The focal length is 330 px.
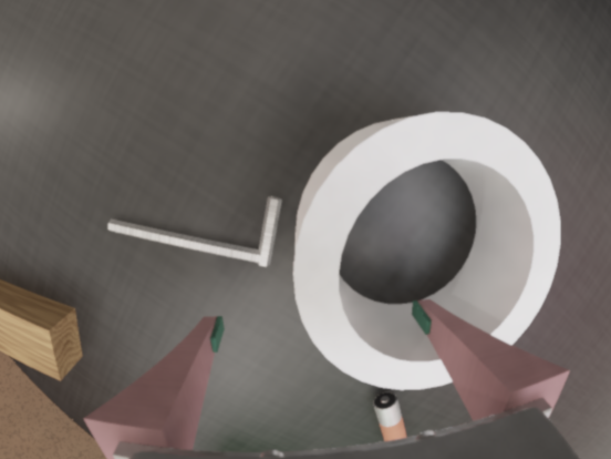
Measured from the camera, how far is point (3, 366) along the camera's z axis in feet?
0.55

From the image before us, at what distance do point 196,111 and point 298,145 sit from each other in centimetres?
4.8

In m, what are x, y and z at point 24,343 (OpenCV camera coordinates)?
(-0.165, 0.069, 0.140)

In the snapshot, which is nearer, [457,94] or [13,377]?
[457,94]

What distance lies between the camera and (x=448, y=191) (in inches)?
5.79

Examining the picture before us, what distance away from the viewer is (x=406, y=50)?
129 mm

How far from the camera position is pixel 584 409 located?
0.20 metres

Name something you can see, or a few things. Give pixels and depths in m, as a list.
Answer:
- hex key (213, 245): 0.147 m
- box (12, 434): 0.138 m
- battery (389, 416): 0.167 m
- block (19, 323): 0.136 m

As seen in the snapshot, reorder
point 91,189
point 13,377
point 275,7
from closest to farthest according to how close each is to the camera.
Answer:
1. point 275,7
2. point 91,189
3. point 13,377

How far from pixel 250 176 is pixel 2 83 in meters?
0.17

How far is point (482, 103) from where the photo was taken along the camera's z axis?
136 mm

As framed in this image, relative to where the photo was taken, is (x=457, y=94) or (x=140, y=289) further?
(x=140, y=289)

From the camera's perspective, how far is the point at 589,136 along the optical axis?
0.455 ft

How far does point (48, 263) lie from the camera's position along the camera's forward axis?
155mm

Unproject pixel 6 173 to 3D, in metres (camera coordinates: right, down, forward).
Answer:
(-0.179, -0.033, 0.140)

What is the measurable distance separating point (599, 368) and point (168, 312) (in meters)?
0.33

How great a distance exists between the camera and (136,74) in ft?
0.43
